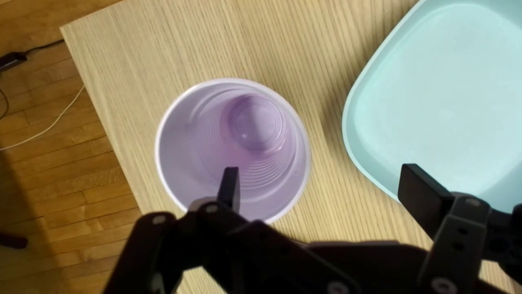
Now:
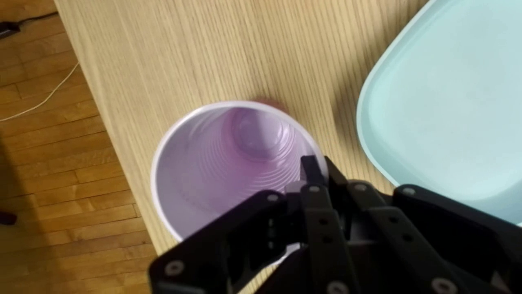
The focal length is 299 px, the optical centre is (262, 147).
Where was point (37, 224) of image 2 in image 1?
[48, 246]
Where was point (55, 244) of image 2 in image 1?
[66, 266]
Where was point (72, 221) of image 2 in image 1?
[82, 241]
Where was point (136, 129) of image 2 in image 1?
[141, 150]
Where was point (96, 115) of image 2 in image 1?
[102, 136]
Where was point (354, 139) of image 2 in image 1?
[343, 150]
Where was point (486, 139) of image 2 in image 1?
[466, 142]
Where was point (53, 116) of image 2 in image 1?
[60, 139]
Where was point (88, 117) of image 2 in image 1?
[94, 138]
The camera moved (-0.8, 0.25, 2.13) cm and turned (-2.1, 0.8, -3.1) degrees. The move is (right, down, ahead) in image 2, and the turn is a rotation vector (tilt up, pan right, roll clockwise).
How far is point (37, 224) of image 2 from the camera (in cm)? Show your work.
In image 1: (48, 246)
Lens distortion: small
With the camera's turn undone = (48, 246) rotated by (2.1, -0.8, 3.1) degrees = (39, 223)
Shift in x = 39 − 37 = 2 px, too small to triangulate
Depth ≈ 122.9 cm
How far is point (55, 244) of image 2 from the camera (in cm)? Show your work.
In image 1: (66, 266)
Lens distortion: small
With the camera's turn undone = (66, 266) rotated by (2.1, -0.8, 3.1) degrees = (57, 244)
Shift in x = 57 − 55 = 2 px, too small to triangulate
Depth ≈ 124.8 cm
